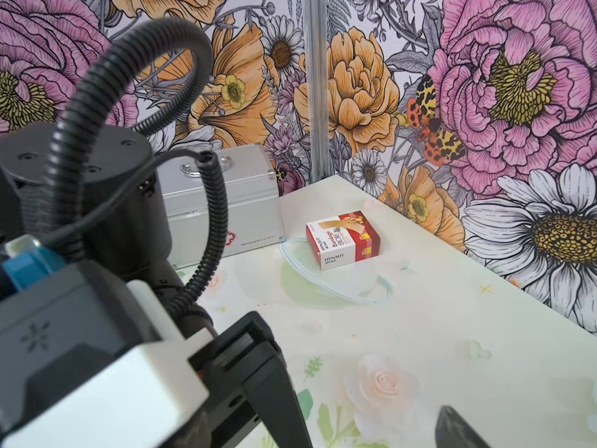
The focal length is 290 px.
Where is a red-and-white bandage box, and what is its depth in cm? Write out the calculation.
Location: (343, 237)
Opposite edges: (311, 247), (375, 231)
Apparent size = √((375 − 311)² + (247 − 231)²) = 66 px
Actual size ≈ 13.7 cm
Depth = focal length × actual size ÷ apparent size = 290 × 13.7 ÷ 66 = 60.2 cm
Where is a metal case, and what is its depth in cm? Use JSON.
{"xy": [255, 224], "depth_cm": 62.2}
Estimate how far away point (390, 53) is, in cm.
58.5
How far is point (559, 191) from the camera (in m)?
0.443
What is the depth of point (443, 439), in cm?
8.8
